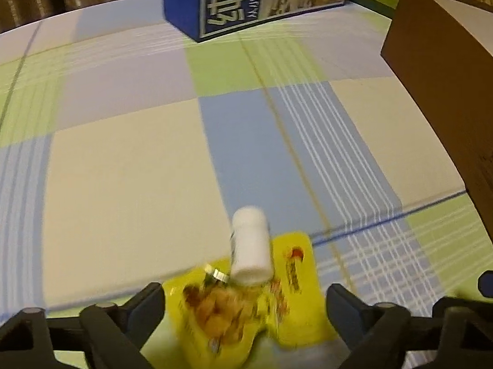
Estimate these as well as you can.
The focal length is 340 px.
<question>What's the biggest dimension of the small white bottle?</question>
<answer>0.053 meters</answer>
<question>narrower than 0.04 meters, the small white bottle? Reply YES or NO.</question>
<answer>YES</answer>
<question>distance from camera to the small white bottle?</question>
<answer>0.202 meters</answer>
